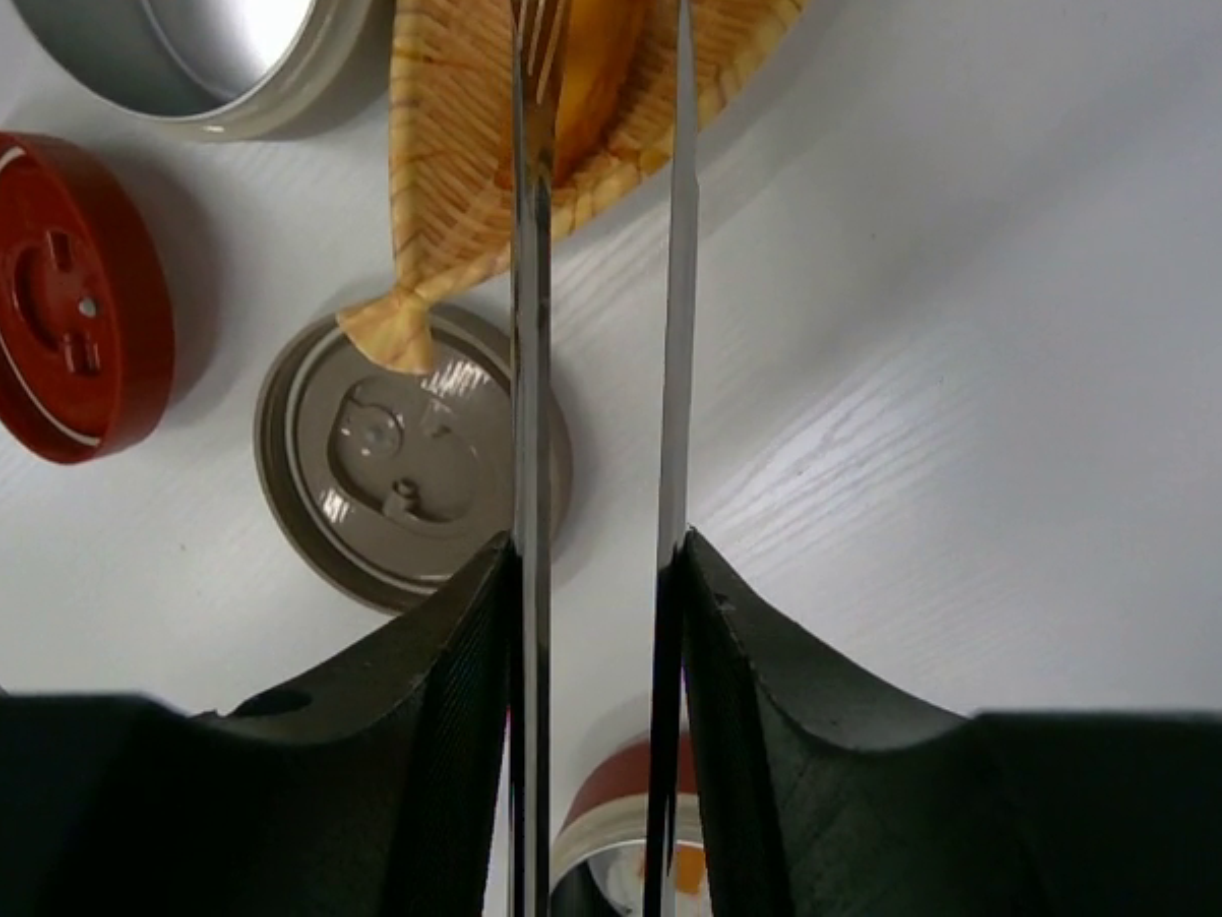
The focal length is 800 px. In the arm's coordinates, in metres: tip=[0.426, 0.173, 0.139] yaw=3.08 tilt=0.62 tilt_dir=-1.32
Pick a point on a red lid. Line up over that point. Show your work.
Red lid: pixel (68, 295)
Going straight down, the gripper lands at: (680, 400)
Error right in the image ≈ -0.225 m
Error up in the image ≈ 0.028 m
Image right, in the arm's axes = (cos(yaw), sin(yaw)) = (cos(3.08), sin(3.08)) = (-0.998, 0.062)
Image up, in the arm's axes = (-sin(yaw), cos(yaw)) = (-0.062, -0.998)
Move = error right × image right + error up × image up = -0.225 × (-0.998, 0.062) + 0.028 × (-0.062, -0.998) = (0.223, -0.042) m
Goal = tip + move = (0.426, 0.173) + (0.223, -0.042) = (0.649, 0.131) m
Distance to move = √(0.223² + (-0.042)²) = 0.227 m
Already lined up (within 0.02 m)? 0.227 ≥ 0.02, so no
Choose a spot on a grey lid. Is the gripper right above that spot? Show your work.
Grey lid: pixel (383, 464)
Going straight down, the gripper lands at: (680, 400)
Error right in the image ≈ -0.109 m
Error up in the image ≈ -0.032 m
Image right, in the arm's axes = (cos(yaw), sin(yaw)) = (cos(3.08), sin(3.08)) = (-0.998, 0.062)
Image up, in the arm's axes = (-sin(yaw), cos(yaw)) = (-0.062, -0.998)
Move = error right × image right + error up × image up = -0.109 × (-0.998, 0.062) + (-0.032) × (-0.062, -0.998) = (0.111, 0.025) m
Goal = tip + move = (0.426, 0.173) + (0.111, 0.025) = (0.537, 0.198) m
Distance to move = √(0.111² + 0.025²) = 0.114 m
Lined up (within 0.02 m)? 0.114 ≥ 0.02, so no
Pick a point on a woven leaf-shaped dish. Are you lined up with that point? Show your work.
Woven leaf-shaped dish: pixel (450, 57)
Going straight down, the gripper lands at: (680, 400)
Error right in the image ≈ -0.064 m
Error up in the image ≈ 0.100 m
Image right, in the arm's axes = (cos(yaw), sin(yaw)) = (cos(3.08), sin(3.08)) = (-0.998, 0.062)
Image up, in the arm's axes = (-sin(yaw), cos(yaw)) = (-0.062, -0.998)
Move = error right × image right + error up × image up = -0.064 × (-0.998, 0.062) + 0.100 × (-0.062, -0.998) = (0.058, -0.104) m
Goal = tip + move = (0.426, 0.173) + (0.058, -0.104) = (0.484, 0.069) m
Distance to move = √(0.058² + (-0.104)²) = 0.119 m
Lined up (within 0.02 m)? 0.119 ≥ 0.02, so no
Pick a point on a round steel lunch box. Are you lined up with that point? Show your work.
Round steel lunch box: pixel (220, 41)
Going straight down, the gripper lands at: (680, 400)
Error right in the image ≈ -0.154 m
Error up in the image ≈ 0.112 m
Image right, in the arm's axes = (cos(yaw), sin(yaw)) = (cos(3.08), sin(3.08)) = (-0.998, 0.062)
Image up, in the arm's axes = (-sin(yaw), cos(yaw)) = (-0.062, -0.998)
Move = error right × image right + error up × image up = -0.154 × (-0.998, 0.062) + 0.112 × (-0.062, -0.998) = (0.147, -0.121) m
Goal = tip + move = (0.426, 0.173) + (0.147, -0.121) = (0.573, 0.052) m
Distance to move = √(0.147² + (-0.121)²) = 0.190 m
Lined up (within 0.02 m)? 0.190 ≥ 0.02, so no
